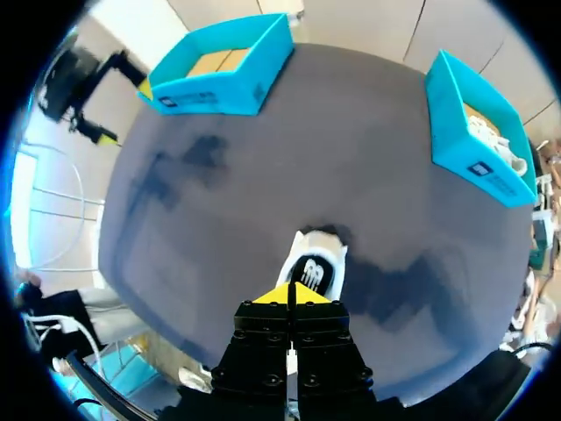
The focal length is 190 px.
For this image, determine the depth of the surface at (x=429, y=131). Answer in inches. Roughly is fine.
Somewhere near 12 inches.
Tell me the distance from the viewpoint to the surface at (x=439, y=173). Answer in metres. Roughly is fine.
The depth is 0.31 metres.
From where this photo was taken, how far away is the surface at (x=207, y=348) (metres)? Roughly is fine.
The camera is 0.33 metres from the surface at (x=207, y=348).
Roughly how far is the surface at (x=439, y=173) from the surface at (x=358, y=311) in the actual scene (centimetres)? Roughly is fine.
I get 34 centimetres.
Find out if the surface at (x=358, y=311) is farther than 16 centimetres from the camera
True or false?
True.
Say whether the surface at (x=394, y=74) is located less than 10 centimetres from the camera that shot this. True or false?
False.
